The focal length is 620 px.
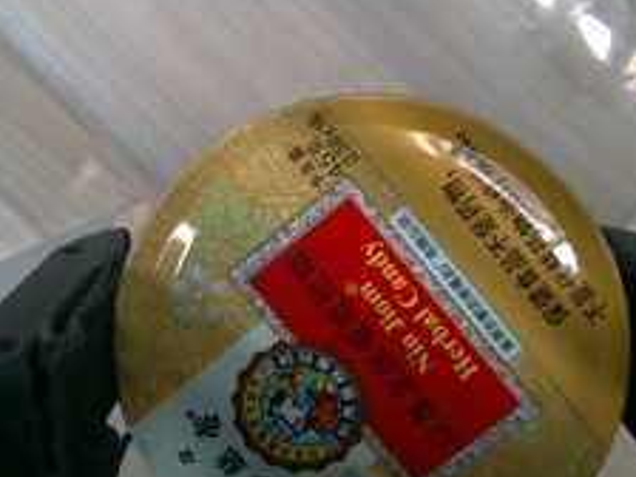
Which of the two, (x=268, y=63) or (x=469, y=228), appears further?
(x=268, y=63)

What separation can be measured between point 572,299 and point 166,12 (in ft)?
0.355

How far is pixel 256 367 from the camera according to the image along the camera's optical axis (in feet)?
0.234

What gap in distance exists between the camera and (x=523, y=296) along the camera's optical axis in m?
0.070

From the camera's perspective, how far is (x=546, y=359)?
0.071 metres

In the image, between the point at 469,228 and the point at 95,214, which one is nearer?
the point at 469,228

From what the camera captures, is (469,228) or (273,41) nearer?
(469,228)

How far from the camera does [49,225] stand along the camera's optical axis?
14.4cm

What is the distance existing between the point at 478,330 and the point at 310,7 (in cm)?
9.4

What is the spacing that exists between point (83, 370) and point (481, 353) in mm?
45

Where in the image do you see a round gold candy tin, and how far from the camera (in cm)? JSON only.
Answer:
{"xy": [370, 333], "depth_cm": 7.0}

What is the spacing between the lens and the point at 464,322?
7.0cm

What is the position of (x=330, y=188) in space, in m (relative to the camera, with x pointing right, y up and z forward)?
(0.001, 0.006, 0.068)

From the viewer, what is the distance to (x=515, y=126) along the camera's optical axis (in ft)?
0.469

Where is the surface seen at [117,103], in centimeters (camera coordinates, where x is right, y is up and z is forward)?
(-4.6, 3.1, 14.0)

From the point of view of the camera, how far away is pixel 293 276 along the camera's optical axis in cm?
6.9

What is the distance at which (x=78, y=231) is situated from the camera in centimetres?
14.5
